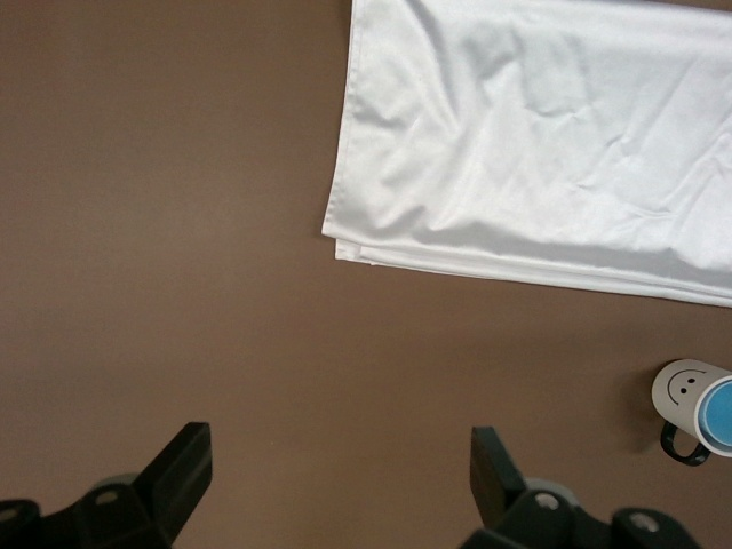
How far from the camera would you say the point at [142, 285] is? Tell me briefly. Approximately 0.564 m.
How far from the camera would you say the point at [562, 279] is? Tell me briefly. Approximately 0.557 m.
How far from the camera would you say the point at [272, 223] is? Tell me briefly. Approximately 0.558 m.
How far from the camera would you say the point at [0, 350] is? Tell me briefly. Approximately 0.570 m.
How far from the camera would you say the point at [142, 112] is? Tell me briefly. Approximately 0.546 m.
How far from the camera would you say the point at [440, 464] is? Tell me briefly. Approximately 0.582 m.
